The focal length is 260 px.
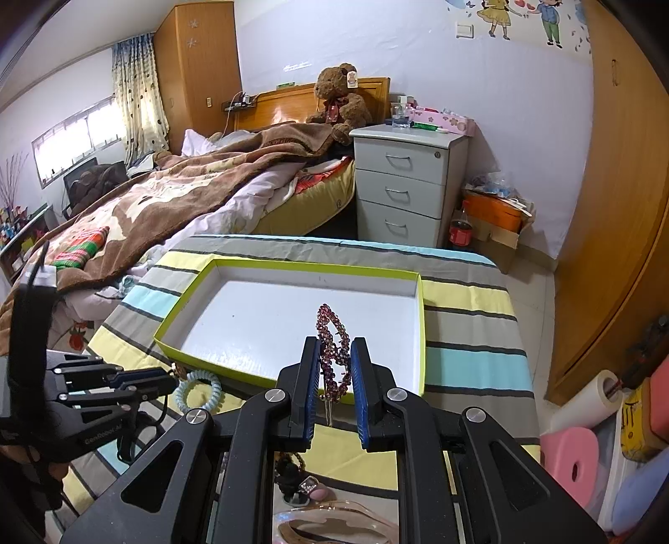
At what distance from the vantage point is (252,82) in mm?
1607

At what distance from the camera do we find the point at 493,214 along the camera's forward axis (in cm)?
93.4

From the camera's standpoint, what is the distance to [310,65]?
4.119 feet

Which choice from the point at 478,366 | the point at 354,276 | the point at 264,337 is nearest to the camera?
the point at 478,366

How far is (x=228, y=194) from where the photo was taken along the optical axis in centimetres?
74.6

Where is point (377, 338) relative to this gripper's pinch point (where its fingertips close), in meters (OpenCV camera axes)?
(0.045, 0.022, 0.129)

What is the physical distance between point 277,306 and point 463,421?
0.864 ft

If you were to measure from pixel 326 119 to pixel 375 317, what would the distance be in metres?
1.13

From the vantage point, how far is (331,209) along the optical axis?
1015 millimetres

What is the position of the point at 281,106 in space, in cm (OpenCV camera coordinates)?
(-36.8, -124.3, 150.3)

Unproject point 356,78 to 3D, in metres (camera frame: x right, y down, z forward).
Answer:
(0.106, -0.924, 0.902)

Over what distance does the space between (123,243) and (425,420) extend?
0.90 meters

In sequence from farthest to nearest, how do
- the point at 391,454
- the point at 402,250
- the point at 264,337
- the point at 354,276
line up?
the point at 402,250 → the point at 354,276 → the point at 264,337 → the point at 391,454

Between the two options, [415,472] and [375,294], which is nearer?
[415,472]

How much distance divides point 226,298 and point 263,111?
6.230 ft

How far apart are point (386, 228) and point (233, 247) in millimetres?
800

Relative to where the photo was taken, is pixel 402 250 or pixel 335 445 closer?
pixel 335 445

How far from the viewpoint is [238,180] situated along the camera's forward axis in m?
0.82

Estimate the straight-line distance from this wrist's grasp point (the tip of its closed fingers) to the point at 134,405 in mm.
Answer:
156

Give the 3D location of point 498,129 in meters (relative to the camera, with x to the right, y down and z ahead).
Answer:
(0.781, -0.717, 0.870)

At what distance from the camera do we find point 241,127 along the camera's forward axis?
1.84 metres

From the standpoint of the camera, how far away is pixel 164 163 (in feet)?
5.04

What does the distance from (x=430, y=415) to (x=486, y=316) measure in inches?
10.01

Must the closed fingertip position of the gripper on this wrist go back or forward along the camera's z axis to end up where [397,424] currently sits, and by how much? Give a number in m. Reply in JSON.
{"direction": "back", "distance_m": 0.064}

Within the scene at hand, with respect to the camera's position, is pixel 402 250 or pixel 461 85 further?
pixel 461 85

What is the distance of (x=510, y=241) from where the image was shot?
0.89 meters

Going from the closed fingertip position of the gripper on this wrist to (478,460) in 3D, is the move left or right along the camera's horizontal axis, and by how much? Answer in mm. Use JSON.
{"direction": "right", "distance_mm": 34}
